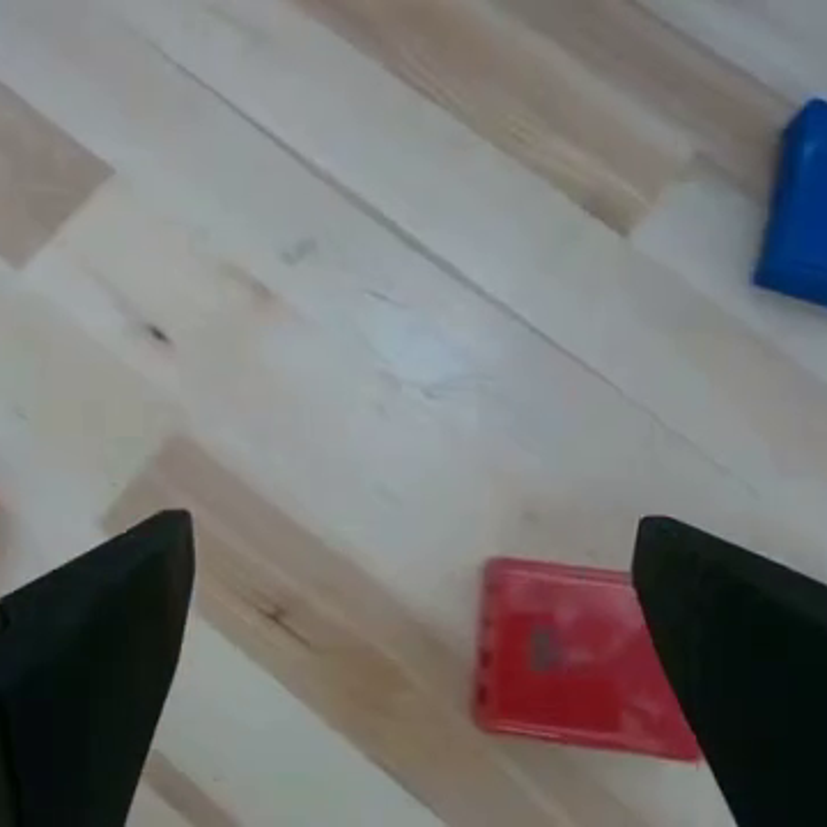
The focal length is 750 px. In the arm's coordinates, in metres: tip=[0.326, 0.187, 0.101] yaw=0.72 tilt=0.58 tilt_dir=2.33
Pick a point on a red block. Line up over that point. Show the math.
Red block: at (582, 655)
Going straight down, the gripper lands at: (392, 566)
Error right in the picture ≈ 0.048 m
Error up in the picture ≈ -0.023 m
Picture right, in the arm's axes = (cos(yaw), sin(yaw)) = (cos(0.72), sin(0.72)) = (0.752, 0.659)
Picture up, in the arm's axes = (-sin(yaw), cos(yaw)) = (-0.659, 0.752)
Move = error right · picture right + error up · picture up = 0.048 · (0.752, 0.659) + (-0.023) · (-0.659, 0.752) = (0.051, 0.014) m
Goal = tip + move = (0.326, 0.187) + (0.051, 0.014) = (0.377, 0.201) m
Distance to move = √(0.051² + 0.014²) = 0.053 m
Lined up to begin with (within 0.02 m)? 0.053 ≥ 0.02, so no
